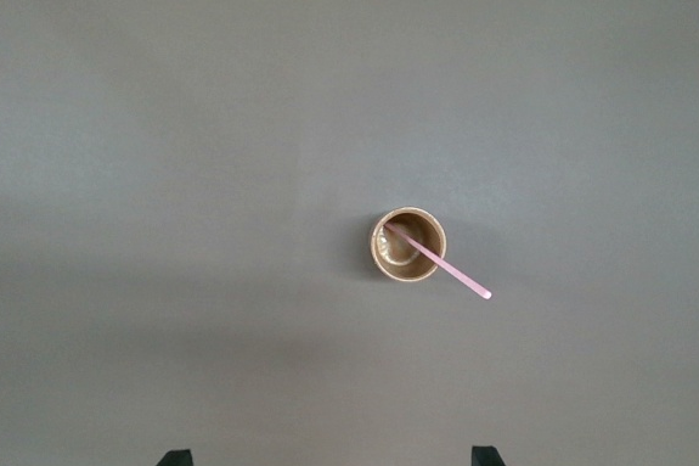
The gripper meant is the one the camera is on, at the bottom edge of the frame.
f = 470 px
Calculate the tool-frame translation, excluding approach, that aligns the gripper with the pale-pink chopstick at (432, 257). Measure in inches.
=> You'd move 3 inches to the right and 2 inches up.
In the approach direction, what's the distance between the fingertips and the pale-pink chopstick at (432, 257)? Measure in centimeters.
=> 36 centimeters along the approach axis.
